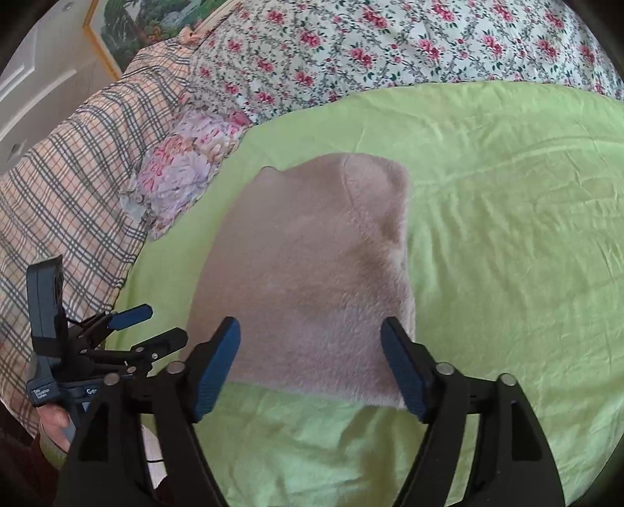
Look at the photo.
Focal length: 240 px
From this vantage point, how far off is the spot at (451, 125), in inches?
Around 11.8 inches.
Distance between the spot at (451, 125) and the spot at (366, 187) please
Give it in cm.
approx 22.9 centimeters
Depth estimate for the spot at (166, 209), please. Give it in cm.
Maybe 57.0 centimeters.
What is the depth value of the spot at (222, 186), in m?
The spot at (222, 186) sits about 0.537 meters away.
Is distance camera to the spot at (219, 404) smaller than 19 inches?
yes
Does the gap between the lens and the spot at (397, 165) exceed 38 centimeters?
no
